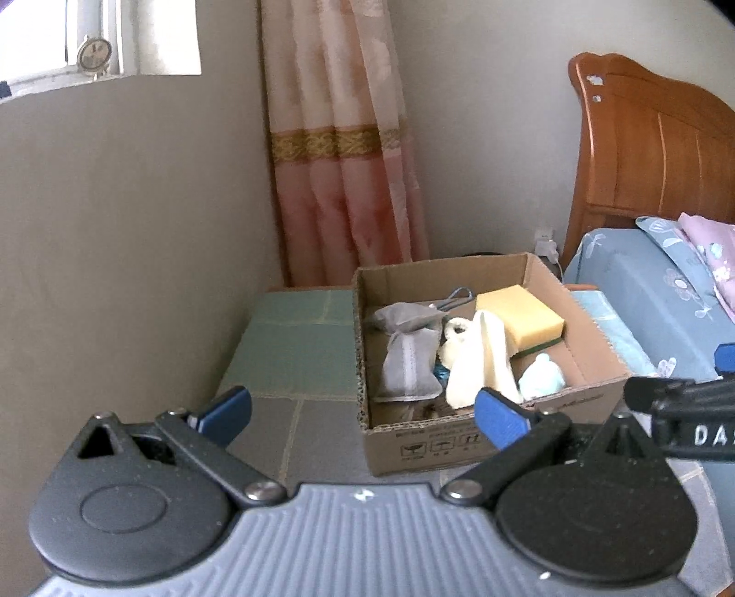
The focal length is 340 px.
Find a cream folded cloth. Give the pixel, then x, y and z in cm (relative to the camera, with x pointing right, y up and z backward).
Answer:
[478,363], at (11.2, -5.3, -31.9)

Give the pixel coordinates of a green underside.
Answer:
(540, 346)

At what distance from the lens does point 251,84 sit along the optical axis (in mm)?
529

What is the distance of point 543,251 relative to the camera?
1.18 metres

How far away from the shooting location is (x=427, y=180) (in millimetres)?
1073

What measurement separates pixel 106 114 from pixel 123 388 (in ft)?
0.80

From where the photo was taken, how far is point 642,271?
2.352ft

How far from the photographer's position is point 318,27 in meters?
0.51

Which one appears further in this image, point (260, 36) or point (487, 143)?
point (487, 143)

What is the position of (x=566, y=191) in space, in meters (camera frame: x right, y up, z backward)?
(0.754, 0.440, -1.058)

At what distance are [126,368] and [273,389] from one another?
0.17 meters

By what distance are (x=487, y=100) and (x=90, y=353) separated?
3.839 feet

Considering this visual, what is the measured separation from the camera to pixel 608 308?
0.44m

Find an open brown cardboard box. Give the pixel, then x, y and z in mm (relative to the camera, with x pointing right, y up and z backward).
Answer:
(464, 443), at (81, -108, -252)

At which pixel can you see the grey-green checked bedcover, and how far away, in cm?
[294, 349], 42.5 cm

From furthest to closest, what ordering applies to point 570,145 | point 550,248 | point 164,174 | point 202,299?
point 550,248 → point 570,145 → point 202,299 → point 164,174

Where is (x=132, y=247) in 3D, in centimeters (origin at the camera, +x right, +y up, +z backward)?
(-21.6, 5.7, -26.1)

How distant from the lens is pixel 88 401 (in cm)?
19.3

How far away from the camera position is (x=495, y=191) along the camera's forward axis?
42.75 inches

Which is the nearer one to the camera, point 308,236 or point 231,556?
point 231,556

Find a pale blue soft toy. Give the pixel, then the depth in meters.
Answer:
(542,377), 0.284 meters

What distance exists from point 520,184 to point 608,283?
18.51 inches
